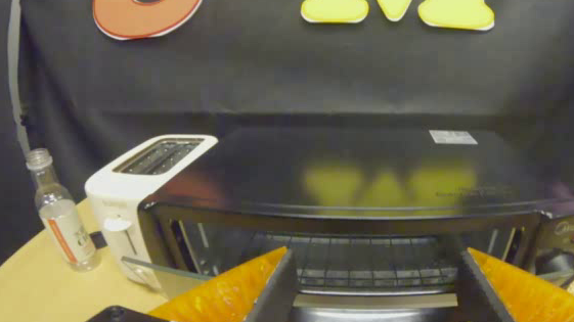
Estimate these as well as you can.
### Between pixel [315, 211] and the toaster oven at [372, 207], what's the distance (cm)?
My estimate is 3.6 cm.

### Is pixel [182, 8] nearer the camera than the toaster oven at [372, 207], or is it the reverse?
Going with the toaster oven at [372, 207].

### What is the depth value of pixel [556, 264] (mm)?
Somewhere near 169 mm.

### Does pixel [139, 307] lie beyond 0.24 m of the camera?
yep

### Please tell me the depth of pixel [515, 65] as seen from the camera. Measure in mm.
About 472 mm.

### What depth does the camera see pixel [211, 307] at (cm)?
I'd estimate 10.7 cm.

